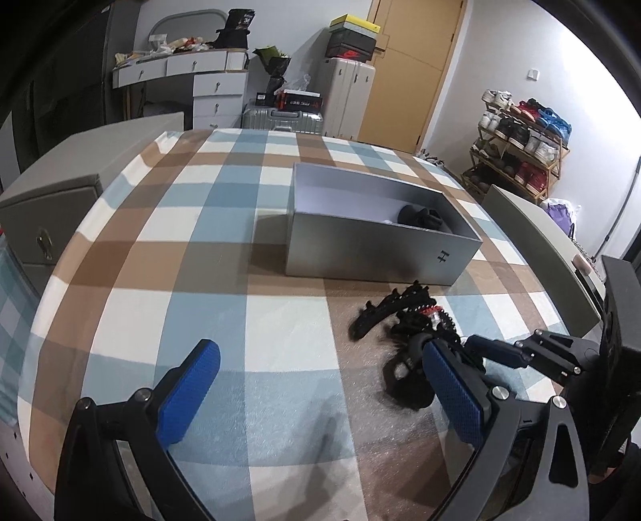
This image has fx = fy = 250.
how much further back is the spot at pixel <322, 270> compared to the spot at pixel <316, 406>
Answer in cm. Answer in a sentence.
Relative to the camera, the spot at pixel <322, 270> is deeper than the spot at pixel <316, 406> by 6.9 cm.
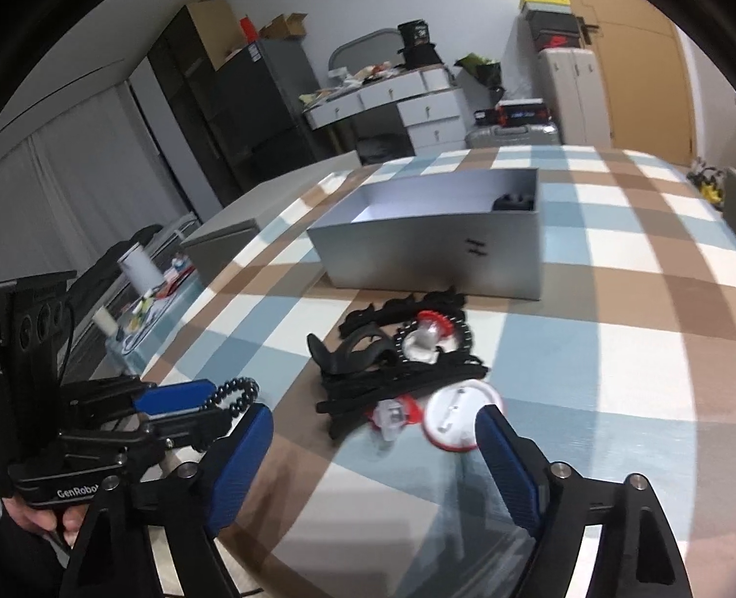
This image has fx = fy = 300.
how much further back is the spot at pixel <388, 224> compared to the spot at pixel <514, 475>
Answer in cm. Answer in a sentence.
Relative to the camera, the spot at pixel <388, 224> is deeper than the spot at pixel <514, 475> by 13.6 cm.
